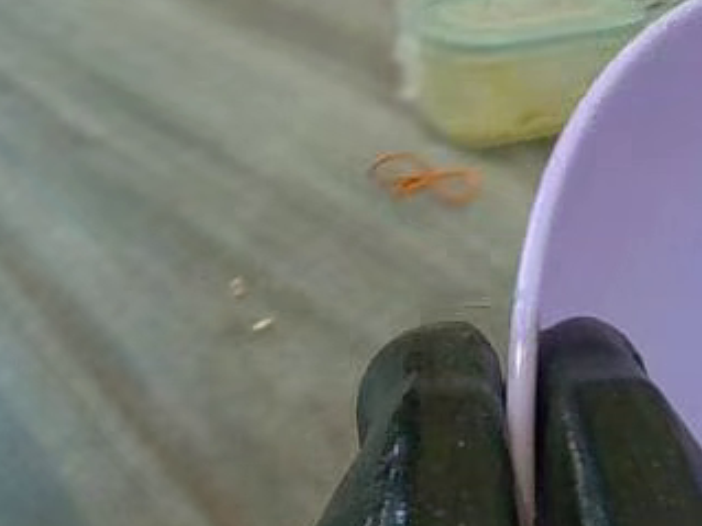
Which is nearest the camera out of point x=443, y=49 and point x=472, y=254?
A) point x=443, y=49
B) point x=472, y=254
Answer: B) point x=472, y=254
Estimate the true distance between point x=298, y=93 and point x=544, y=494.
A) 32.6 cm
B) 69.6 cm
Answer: A) 32.6 cm
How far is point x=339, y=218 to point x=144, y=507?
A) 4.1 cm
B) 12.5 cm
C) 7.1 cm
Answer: B) 12.5 cm
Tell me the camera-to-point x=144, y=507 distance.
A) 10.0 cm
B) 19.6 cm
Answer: B) 19.6 cm
